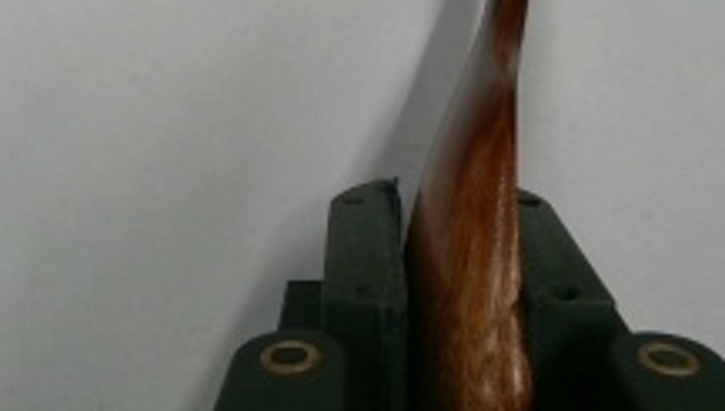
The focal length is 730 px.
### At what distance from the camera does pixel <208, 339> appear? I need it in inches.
Approximately 4.3 in.

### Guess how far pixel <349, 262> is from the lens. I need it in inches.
The depth is 3.3 in.

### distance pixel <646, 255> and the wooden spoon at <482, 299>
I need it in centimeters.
Best guess: 5.4 cm.

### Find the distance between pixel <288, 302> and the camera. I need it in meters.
I'd estimate 0.096 m.

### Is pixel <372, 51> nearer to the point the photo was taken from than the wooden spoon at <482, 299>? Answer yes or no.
No

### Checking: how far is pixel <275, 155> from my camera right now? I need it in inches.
The depth is 4.7 in.

